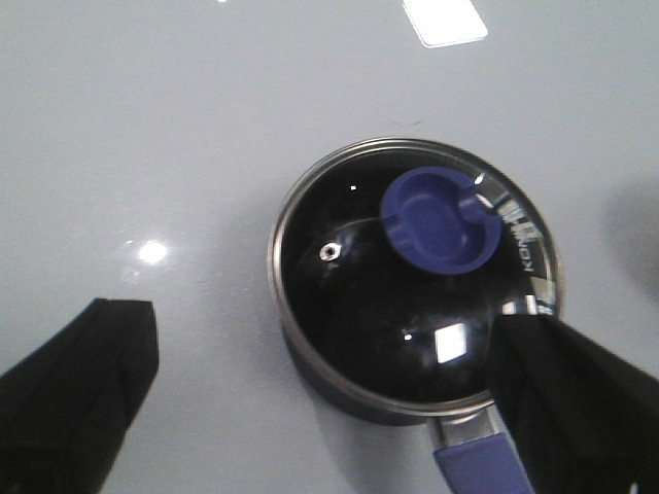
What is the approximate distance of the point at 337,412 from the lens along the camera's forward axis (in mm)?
337

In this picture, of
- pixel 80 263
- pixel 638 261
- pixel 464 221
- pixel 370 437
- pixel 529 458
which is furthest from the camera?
pixel 638 261

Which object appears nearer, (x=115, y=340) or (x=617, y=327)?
(x=115, y=340)

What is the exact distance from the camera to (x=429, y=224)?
0.258 metres

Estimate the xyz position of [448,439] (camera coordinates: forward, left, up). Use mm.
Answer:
(258, -60, -110)

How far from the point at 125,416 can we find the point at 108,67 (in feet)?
1.465

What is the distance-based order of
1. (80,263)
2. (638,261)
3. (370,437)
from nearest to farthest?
(370,437) → (80,263) → (638,261)

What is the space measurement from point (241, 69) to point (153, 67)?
0.263ft

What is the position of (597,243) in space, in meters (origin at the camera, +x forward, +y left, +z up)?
(0.419, -0.220, -0.016)

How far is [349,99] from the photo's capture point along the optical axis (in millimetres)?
475

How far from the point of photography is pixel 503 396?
10.6 centimetres

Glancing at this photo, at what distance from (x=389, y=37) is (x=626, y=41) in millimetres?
263

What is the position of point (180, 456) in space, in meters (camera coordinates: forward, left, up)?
(0.317, 0.093, -0.145)

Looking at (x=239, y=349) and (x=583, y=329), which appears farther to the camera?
(x=583, y=329)

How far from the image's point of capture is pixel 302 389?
34.3cm

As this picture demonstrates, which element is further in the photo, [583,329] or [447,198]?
[583,329]

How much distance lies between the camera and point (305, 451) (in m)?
0.324

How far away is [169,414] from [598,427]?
0.301 m

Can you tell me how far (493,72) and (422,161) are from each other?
0.761 ft

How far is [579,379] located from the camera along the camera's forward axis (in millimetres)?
92

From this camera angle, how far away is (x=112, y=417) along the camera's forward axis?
0.087 meters

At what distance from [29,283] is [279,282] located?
0.202m

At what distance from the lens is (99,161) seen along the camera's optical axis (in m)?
0.417
